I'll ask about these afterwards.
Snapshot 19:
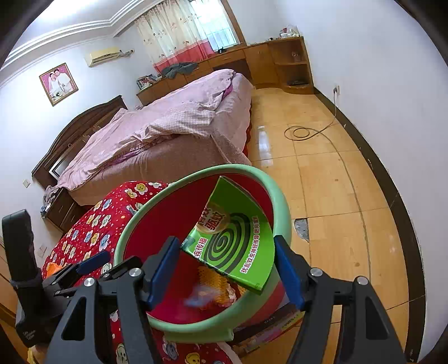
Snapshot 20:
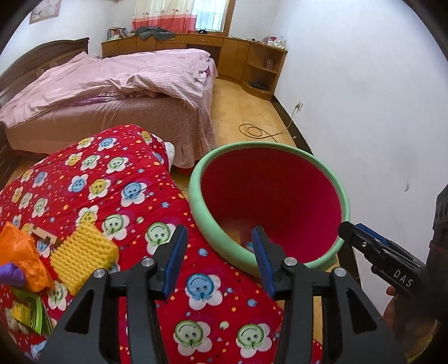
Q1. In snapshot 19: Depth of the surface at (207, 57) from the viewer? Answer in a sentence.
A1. Its depth is about 238.2 centimeters.

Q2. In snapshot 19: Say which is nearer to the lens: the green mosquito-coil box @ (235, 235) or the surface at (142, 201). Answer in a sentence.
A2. The green mosquito-coil box @ (235, 235) sits closer.

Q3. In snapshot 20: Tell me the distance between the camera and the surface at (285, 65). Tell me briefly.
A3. About 168.7 centimeters from the camera.

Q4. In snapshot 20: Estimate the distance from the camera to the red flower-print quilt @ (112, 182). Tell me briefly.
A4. Approximately 21.0 centimeters.

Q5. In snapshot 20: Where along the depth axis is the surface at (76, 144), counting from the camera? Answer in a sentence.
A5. It's 24.9 centimeters away.

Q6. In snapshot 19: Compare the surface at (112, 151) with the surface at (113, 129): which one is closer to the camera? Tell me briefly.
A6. Should be the surface at (112, 151).

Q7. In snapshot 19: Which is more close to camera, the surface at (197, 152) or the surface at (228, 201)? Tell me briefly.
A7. Looks like the surface at (228, 201).

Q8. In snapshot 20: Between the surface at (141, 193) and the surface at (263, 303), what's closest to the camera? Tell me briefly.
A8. the surface at (263, 303)

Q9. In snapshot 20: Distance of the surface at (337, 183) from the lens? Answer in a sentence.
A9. The camera is 24.3 centimeters from the surface at (337, 183).

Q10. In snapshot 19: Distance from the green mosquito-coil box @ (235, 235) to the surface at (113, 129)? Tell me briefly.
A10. About 251.9 centimeters.

